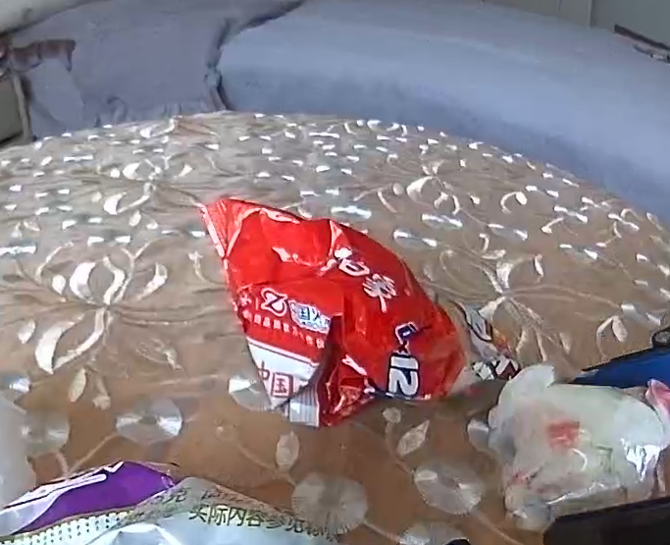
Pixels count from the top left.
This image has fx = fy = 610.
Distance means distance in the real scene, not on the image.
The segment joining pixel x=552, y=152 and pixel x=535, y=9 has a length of 266.4 cm.
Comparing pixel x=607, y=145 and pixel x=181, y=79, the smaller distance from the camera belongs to pixel x=607, y=145.
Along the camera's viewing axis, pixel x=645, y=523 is 14.0 cm out.
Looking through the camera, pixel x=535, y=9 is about 307.1 cm away.
